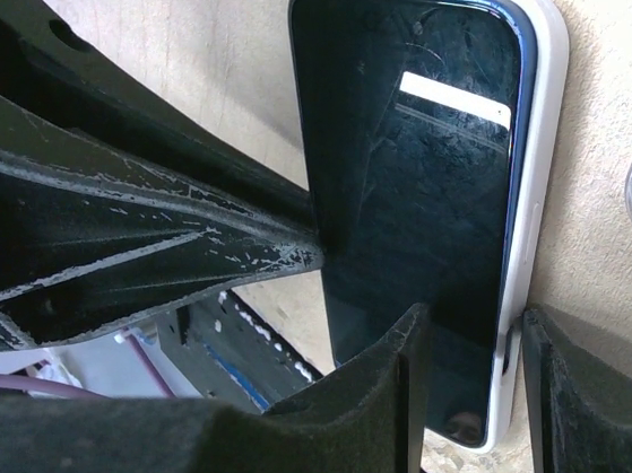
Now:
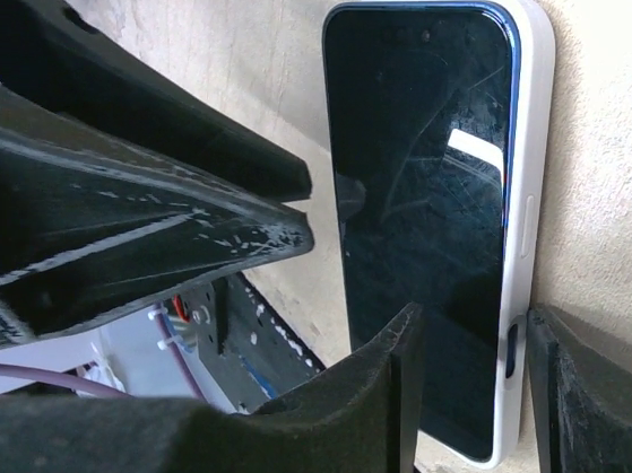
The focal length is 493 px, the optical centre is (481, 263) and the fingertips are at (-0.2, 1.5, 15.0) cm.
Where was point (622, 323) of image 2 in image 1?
[592, 290]
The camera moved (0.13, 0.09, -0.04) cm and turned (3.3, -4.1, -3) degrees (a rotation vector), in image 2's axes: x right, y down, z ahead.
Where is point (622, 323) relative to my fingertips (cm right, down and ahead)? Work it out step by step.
Same point in image 1: (592, 290)
Lens distortion: small
With the camera's turn undone = (592, 290) rotated by (-3.3, 4.1, 3) degrees = (628, 326)
Disparity in x = 628 - 622 = 6 px, too small to triangulate
Depth by eye ≈ 13.4 cm
Right of the camera = (x - centre x) * depth / focal length = (622 - 481) * 13.4 / 493 = 3.8 cm
Down from the camera = (y - centre y) * depth / focal length = (323 - 263) * 13.4 / 493 = 1.6 cm
Offset = (right, down, depth) - fingertips = (3.8, 1.6, 13.4) - (-0.2, 1.5, 15.0) = (4.0, 0.1, -1.6) cm
Between the fingers? maybe
